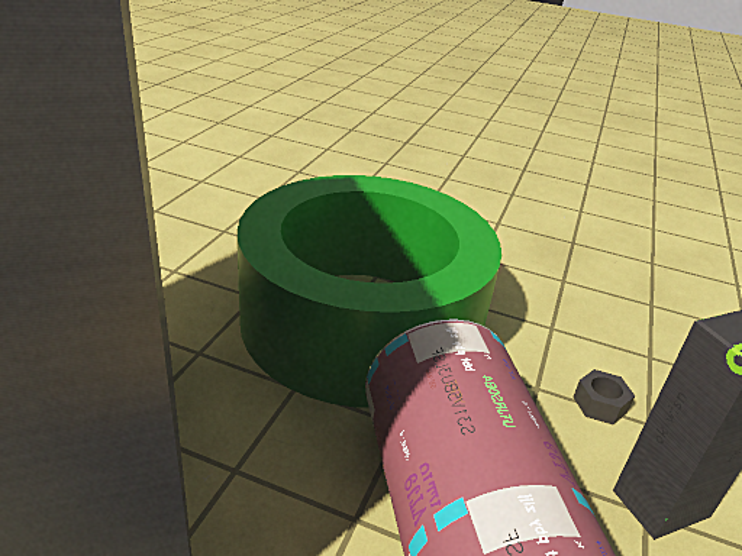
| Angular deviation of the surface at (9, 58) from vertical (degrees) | 0° |
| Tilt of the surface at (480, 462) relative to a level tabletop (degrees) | 18° |
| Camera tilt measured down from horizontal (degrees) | 34° |
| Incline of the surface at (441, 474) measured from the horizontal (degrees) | 41° |
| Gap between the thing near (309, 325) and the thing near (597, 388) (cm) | 4.3 cm |
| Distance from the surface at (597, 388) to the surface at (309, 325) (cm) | 12.7 cm |
